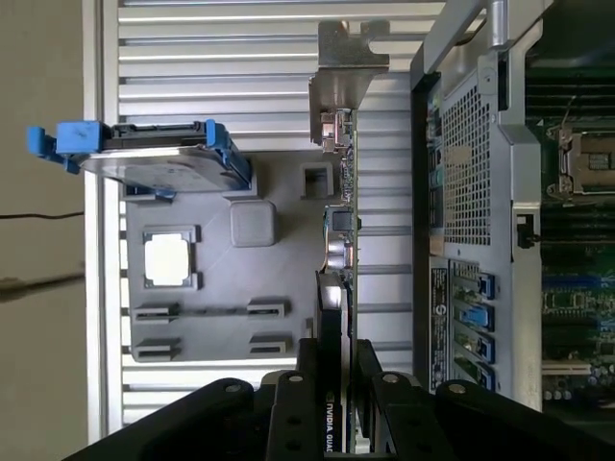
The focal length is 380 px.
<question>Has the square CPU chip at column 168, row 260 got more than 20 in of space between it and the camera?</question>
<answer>nope</answer>
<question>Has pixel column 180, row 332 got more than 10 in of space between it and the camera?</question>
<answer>yep</answer>
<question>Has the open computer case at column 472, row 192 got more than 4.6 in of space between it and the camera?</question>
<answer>yep</answer>
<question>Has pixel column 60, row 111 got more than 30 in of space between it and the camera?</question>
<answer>yep</answer>
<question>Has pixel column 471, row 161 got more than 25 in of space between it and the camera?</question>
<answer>nope</answer>
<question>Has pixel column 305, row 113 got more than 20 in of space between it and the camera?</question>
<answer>nope</answer>
